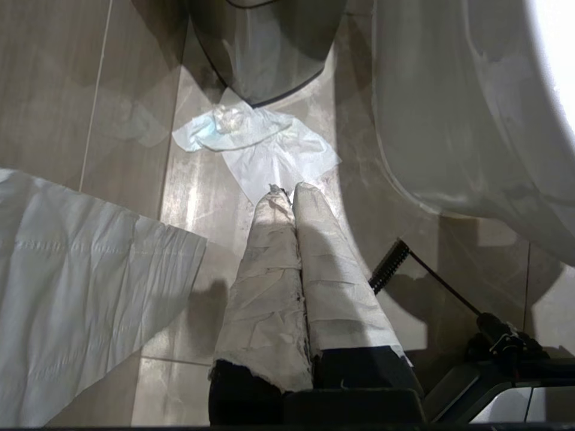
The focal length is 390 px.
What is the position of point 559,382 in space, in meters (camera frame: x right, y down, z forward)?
(0.273, 0.168, 0.409)

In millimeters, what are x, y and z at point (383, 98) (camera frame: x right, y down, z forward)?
(154, -191, 651)

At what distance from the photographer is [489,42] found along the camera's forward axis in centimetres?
29.4

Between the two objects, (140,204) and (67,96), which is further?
(140,204)

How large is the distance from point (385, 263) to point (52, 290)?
57.5 cm

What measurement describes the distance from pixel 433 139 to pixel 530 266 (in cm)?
32.2

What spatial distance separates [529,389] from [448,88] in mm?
328

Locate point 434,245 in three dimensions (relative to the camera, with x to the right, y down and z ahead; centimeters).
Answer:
(24.6, 5.2, 68.0)

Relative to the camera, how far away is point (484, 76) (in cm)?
31.5

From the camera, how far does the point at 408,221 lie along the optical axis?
0.681 metres

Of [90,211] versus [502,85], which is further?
[502,85]

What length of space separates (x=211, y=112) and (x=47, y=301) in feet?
1.834

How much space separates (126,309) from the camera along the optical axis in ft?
0.842

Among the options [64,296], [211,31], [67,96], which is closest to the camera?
[64,296]

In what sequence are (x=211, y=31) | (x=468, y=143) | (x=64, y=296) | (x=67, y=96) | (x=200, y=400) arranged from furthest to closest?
(x=200, y=400)
(x=211, y=31)
(x=468, y=143)
(x=67, y=96)
(x=64, y=296)

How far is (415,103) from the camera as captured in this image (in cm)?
55.5

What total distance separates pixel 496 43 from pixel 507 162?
0.304 feet

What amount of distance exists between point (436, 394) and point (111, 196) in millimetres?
446

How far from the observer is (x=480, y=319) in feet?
1.798

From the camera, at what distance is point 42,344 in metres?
0.153

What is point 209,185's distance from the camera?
66.5cm

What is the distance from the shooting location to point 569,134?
23.7 cm

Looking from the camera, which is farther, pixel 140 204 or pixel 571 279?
pixel 571 279
